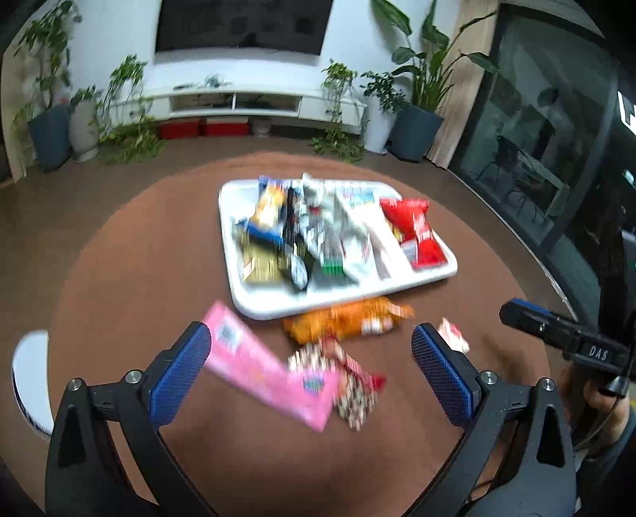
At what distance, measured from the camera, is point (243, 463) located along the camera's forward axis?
0.128m

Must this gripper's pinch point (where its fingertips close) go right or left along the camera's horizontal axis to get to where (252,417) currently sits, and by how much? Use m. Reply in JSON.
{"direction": "left", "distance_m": 0.044}

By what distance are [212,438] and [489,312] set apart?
0.354m

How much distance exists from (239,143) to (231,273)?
174.9cm

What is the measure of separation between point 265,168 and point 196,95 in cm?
176.8

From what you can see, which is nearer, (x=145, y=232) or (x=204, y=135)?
(x=145, y=232)

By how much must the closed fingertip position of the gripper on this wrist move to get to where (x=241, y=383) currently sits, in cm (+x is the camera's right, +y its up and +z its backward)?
(-5.5, -6.5, -4.2)

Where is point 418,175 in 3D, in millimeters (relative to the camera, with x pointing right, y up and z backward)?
(952, 721, -1971)

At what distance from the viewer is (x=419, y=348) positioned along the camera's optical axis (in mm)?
100

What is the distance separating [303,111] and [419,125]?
3.328 feet

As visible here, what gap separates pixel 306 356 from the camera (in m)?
0.196

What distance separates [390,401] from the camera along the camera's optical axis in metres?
0.182

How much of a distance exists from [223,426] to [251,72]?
2184 millimetres

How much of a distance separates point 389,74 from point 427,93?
0.377 m

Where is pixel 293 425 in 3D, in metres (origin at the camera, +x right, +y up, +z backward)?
(-0.014, -0.129, -0.158)

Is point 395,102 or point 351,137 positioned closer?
point 395,102

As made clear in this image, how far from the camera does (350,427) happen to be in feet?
0.531

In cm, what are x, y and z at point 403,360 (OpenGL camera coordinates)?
(8.9, -10.0, -21.3)

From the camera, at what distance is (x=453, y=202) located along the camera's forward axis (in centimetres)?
179.5

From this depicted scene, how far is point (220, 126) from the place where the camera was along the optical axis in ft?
5.482

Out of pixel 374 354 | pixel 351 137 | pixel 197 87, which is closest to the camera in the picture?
pixel 374 354

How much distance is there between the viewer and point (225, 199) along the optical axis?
11.82 inches

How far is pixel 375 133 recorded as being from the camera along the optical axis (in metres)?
1.907

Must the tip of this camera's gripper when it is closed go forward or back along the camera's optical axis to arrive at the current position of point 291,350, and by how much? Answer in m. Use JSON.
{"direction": "forward", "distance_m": 0.073}

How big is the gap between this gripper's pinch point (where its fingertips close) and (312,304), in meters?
0.077

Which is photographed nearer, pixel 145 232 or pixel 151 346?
pixel 151 346

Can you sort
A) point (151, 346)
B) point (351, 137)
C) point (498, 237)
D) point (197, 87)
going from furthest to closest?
point (351, 137), point (498, 237), point (197, 87), point (151, 346)
